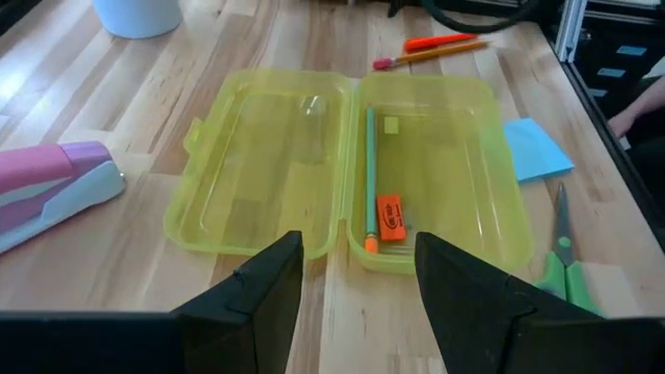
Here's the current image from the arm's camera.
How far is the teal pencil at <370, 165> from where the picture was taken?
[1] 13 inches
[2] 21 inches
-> [1] 13 inches
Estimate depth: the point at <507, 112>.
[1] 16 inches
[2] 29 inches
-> [1] 16 inches
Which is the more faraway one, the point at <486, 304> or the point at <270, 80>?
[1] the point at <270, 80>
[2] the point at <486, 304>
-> [1] the point at <270, 80>
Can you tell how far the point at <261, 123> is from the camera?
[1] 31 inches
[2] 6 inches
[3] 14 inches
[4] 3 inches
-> [3] 14 inches
